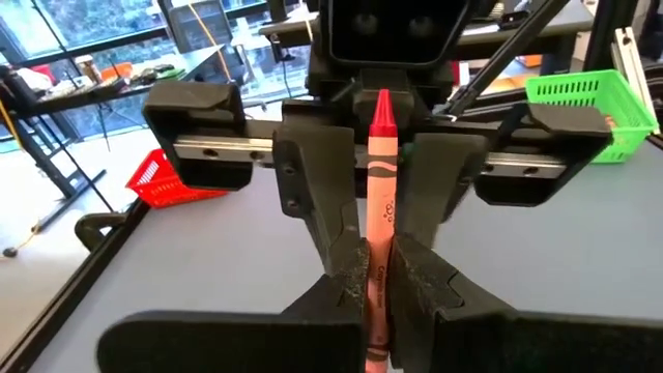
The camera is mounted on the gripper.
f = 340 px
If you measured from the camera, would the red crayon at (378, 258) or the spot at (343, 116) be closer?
The red crayon at (378, 258).
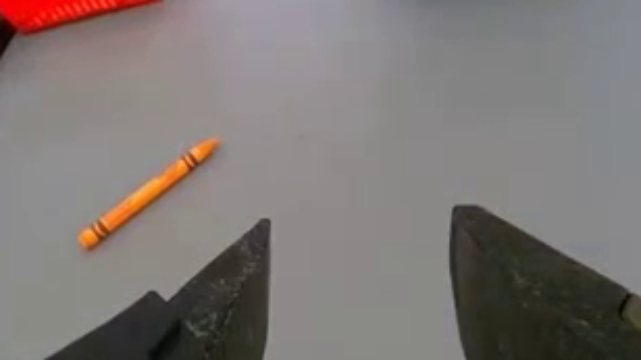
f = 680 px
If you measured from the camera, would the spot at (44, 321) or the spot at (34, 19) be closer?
The spot at (44, 321).
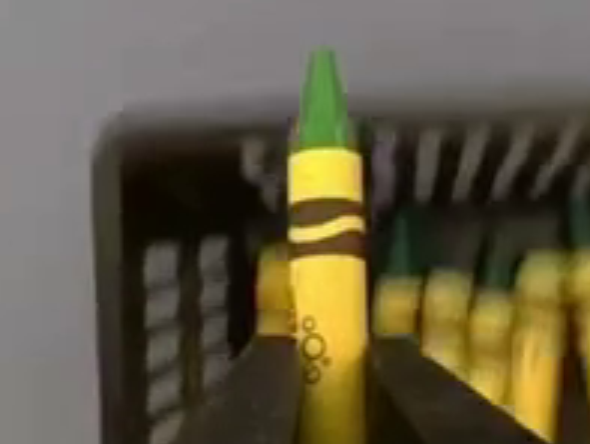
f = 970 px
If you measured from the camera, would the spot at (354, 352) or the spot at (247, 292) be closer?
The spot at (354, 352).
